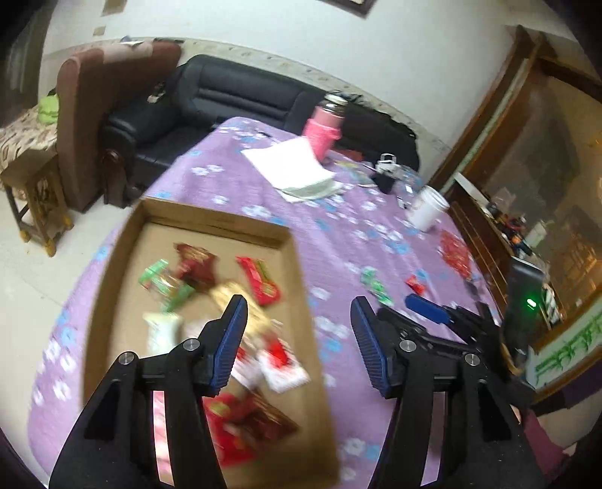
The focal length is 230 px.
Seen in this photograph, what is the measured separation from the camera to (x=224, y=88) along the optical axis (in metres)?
1.167

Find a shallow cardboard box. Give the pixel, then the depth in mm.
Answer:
(210, 222), 274 mm

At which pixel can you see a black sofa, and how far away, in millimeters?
(232, 97), 1211 millimeters

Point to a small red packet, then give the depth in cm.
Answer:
(416, 283), 40.2 cm

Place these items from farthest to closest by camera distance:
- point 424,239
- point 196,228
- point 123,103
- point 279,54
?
point 279,54, point 123,103, point 424,239, point 196,228

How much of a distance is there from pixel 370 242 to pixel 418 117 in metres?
1.706

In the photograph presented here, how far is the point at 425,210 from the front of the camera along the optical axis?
553 mm

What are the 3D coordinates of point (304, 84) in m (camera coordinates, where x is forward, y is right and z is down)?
(1.277, 0.039, -1.078)

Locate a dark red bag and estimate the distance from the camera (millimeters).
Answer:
(197, 265), 212 millimeters

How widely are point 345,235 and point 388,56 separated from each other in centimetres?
165.5

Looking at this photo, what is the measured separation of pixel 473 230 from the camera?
111.6cm

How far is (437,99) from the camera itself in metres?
1.350

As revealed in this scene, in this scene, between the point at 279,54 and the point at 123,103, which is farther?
the point at 279,54

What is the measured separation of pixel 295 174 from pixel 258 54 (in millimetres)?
1441

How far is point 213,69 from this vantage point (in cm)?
109.2

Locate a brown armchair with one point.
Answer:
[94,112]

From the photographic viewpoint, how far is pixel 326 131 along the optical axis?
51.0cm

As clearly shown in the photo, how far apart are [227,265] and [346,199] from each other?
347mm

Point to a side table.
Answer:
(31, 167)

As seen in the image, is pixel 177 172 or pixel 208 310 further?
pixel 177 172

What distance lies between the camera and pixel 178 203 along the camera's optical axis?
0.808ft

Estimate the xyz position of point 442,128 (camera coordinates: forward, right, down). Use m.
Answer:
(1.521, 1.241, -1.014)

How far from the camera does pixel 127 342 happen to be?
0.158m
